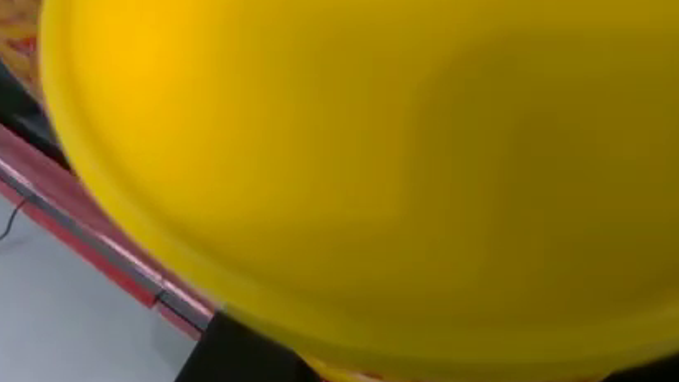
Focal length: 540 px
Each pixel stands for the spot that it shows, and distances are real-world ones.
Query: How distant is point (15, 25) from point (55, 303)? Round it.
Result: 1.3 metres
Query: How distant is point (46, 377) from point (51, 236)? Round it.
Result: 0.3 metres
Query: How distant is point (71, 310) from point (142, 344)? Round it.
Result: 0.2 metres
